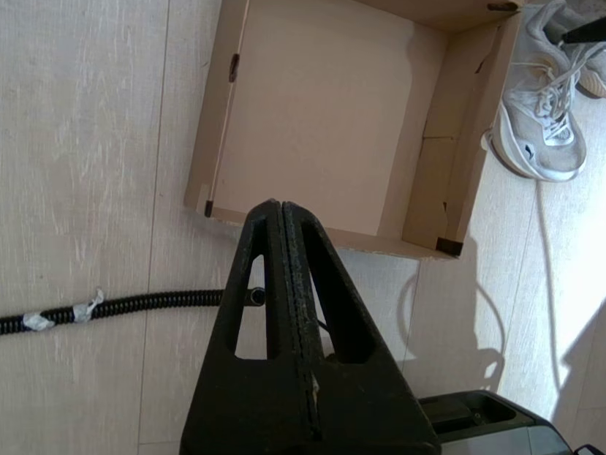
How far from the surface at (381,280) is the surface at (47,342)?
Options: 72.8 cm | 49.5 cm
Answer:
49.5 cm
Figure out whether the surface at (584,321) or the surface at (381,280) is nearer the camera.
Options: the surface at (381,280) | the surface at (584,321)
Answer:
the surface at (381,280)
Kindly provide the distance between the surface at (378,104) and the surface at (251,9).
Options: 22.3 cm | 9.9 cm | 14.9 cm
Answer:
22.3 cm
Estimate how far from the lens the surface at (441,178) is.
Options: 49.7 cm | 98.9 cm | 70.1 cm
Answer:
70.1 cm
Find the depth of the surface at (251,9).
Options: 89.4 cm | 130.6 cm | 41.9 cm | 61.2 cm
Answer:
61.2 cm
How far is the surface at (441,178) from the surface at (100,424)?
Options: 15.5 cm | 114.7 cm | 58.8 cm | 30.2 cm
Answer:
58.8 cm
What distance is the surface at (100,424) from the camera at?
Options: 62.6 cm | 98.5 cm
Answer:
62.6 cm
